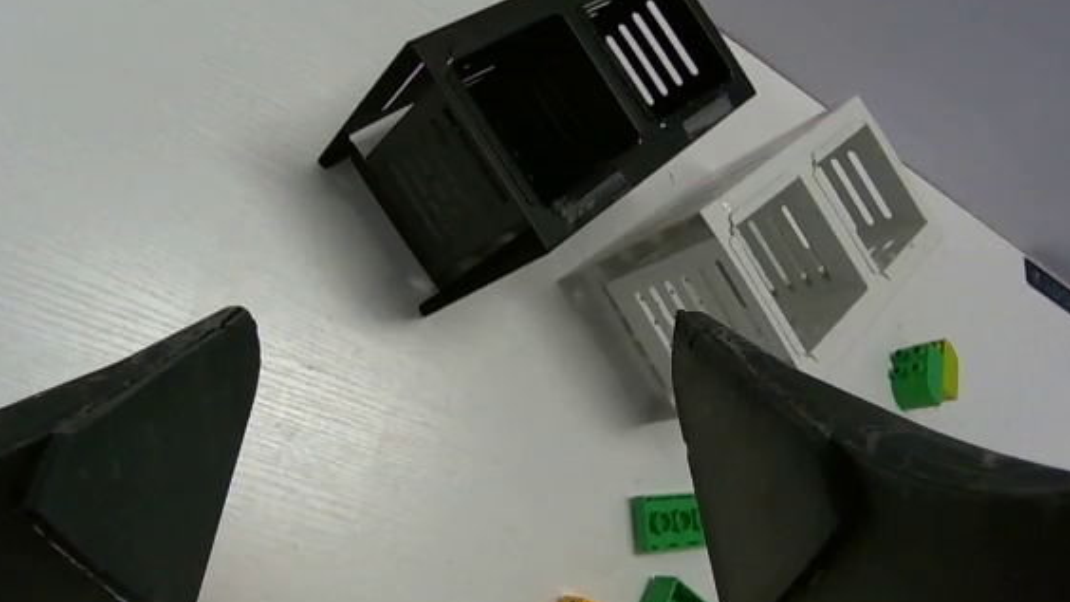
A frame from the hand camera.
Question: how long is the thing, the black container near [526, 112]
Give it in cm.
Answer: Roughly 20.9 cm

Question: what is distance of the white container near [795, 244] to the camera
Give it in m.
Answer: Roughly 0.437 m

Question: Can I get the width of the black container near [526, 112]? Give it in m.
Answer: Roughly 0.104 m

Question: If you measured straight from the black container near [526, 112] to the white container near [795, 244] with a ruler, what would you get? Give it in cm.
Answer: Roughly 17.8 cm

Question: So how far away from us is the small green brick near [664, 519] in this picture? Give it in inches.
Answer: Roughly 17.7 in

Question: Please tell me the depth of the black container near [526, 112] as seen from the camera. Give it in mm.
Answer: Roughly 408 mm

